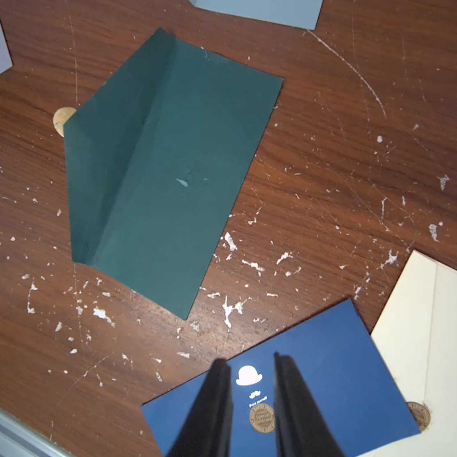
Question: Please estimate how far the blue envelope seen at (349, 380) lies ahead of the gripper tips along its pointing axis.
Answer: 8.7 centimetres

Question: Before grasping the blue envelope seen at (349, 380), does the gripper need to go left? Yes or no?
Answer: no

